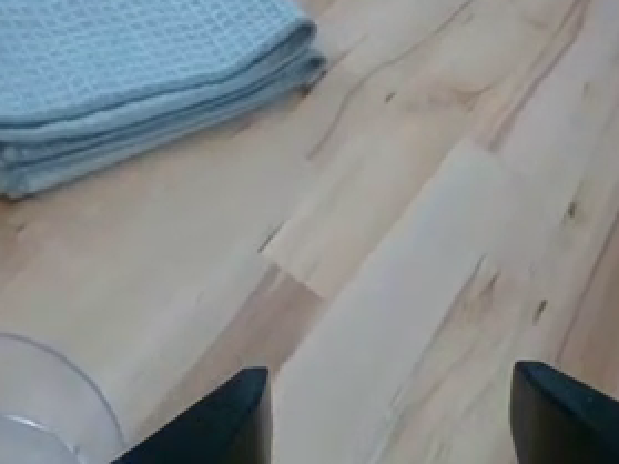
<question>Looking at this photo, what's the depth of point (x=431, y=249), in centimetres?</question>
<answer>Around 34.6 centimetres.</answer>
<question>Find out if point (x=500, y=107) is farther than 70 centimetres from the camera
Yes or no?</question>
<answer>No</answer>
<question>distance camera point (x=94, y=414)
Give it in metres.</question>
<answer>It's 0.251 metres away.</answer>
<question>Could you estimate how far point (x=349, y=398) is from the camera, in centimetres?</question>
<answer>Looks like 28.5 centimetres.</answer>
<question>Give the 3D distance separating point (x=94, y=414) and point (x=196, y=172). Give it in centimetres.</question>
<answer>The distance is about 12.3 centimetres.</answer>
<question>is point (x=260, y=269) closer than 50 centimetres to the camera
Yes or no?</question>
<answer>Yes</answer>
